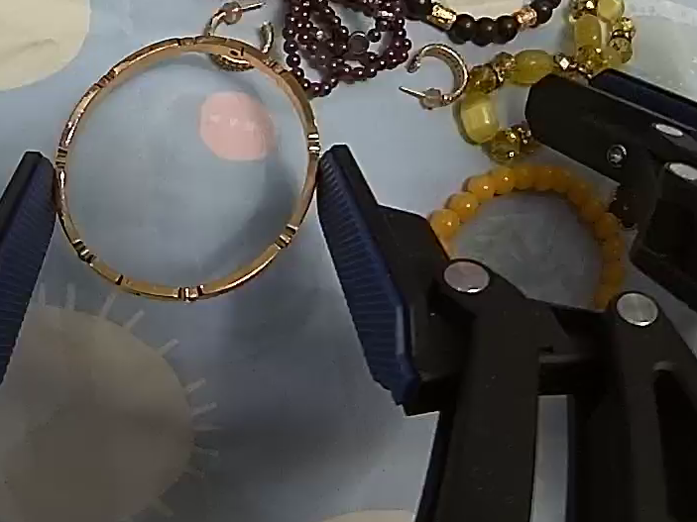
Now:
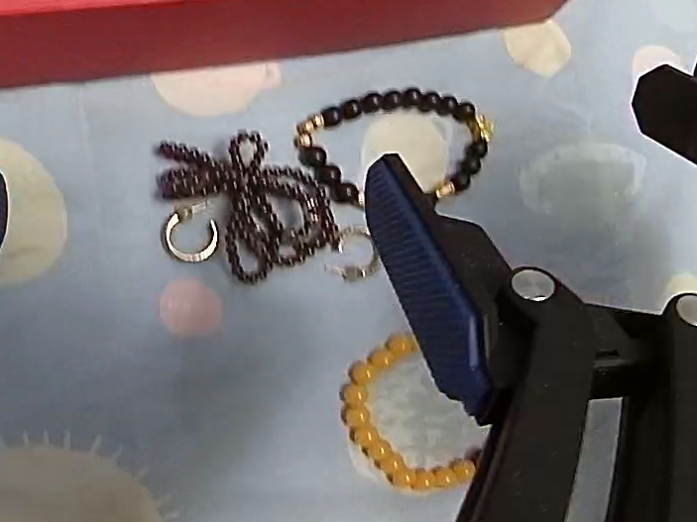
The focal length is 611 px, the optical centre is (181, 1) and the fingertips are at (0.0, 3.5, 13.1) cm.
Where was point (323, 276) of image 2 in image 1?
[398, 98]
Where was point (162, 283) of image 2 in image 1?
[202, 92]
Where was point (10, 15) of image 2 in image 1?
out of view
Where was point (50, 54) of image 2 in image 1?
out of view
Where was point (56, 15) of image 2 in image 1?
out of view
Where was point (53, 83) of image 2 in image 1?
out of view
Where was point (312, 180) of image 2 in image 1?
out of view
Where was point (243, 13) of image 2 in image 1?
out of view
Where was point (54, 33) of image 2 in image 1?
out of view
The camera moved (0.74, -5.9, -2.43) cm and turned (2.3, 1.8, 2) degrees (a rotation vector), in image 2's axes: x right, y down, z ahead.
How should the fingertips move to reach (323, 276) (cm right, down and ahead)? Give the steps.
Match in image 1: (398, 98)
Lens distortion: too large to triangulate
Depth by eye: about 17.9 cm
Right of the camera: about 4.6 cm
Down from the camera: about 8.9 cm
Offset = (right, down, depth) - fingertips = (4.6, 8.9, 17.9) - (0.0, 3.5, 13.1) = (4.6, 5.4, 4.8) cm
If I closed now, would that point be between the fingertips? no
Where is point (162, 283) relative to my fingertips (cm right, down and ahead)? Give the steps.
Match in image 1: (202, 92)
Lens distortion: too large to triangulate
Depth by eye: about 17.5 cm
Right of the camera: about -0.6 cm
Down from the camera: about 8.8 cm
Offset = (right, down, depth) - fingertips = (-0.6, 8.8, 17.5) - (0.0, 3.5, 13.1) = (-0.6, 5.3, 4.4) cm
If I closed now, would that point be between the fingertips? no
